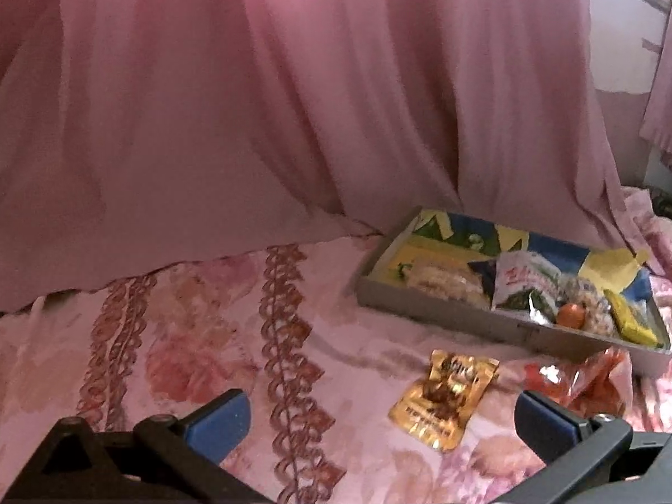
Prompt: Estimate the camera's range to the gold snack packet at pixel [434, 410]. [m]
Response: The camera is 0.336 m from the gold snack packet at pixel [434, 410].

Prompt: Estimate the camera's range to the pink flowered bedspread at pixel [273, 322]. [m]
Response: The camera is 0.396 m from the pink flowered bedspread at pixel [273, 322].

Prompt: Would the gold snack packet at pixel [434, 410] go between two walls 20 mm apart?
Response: No.

